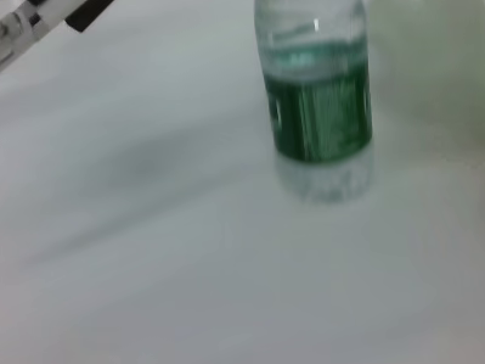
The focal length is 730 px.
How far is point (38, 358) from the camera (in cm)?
36.6
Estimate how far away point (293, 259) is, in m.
0.399
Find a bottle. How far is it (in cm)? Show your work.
Location: (310, 16)
Opposite edges: (257, 37), (365, 31)
Apparent span = sqrt((365 - 257)**2 + (37 - 31)**2) = 108 px
Real span ~ 5.7 cm
Distance from the camera = focal length * real span / apparent span = 730 * 5.7 / 108 = 38.5 cm
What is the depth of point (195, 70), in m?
0.605
